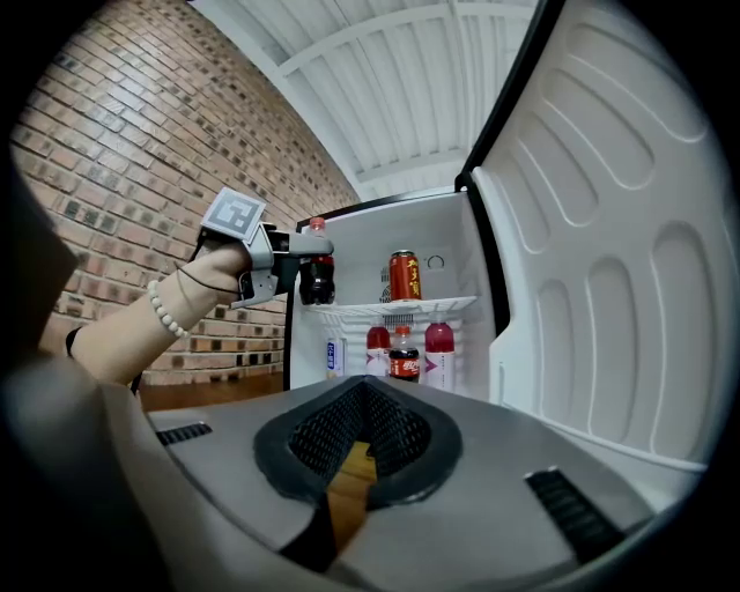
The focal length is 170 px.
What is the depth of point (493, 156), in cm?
17.9
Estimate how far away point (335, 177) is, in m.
1.330
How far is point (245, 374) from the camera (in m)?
0.589
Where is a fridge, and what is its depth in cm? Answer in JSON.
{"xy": [533, 287], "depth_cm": 15.1}
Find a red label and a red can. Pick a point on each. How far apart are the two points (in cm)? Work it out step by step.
Red label: pixel (405, 369), depth: about 30.6 cm
Red can: pixel (405, 264), depth: about 35.9 cm
Difference in the image plane: about 20.3 cm
Depth difference = 35.9 - 30.6 = 5.3 cm
Straight-line distance = sqrt(difference in the image plane^2 + depth difference^2) = sqrt(20.3^2 + 5.3^2) = 21.0 cm
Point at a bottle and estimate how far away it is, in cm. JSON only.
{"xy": [437, 338], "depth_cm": 35.0}
